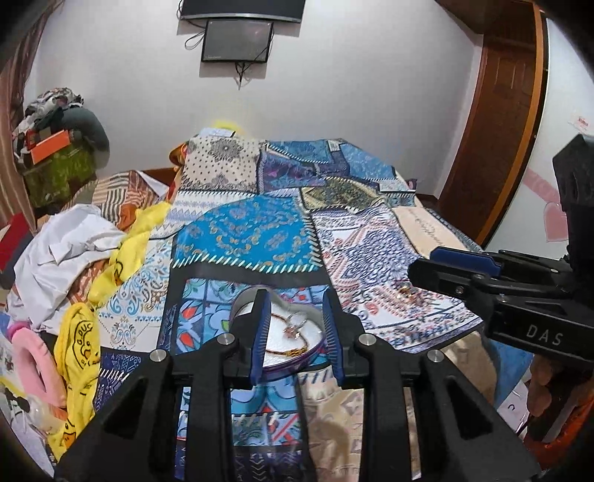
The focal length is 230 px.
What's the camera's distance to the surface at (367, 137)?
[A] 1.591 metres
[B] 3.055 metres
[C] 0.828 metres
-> A
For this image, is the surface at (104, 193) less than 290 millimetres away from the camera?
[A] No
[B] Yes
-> A
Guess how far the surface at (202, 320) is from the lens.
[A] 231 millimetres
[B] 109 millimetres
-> A
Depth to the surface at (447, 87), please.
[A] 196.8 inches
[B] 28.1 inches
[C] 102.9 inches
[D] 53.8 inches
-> D
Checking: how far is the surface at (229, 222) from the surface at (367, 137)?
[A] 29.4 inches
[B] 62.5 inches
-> B
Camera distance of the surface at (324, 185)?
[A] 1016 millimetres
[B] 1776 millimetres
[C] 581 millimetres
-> C
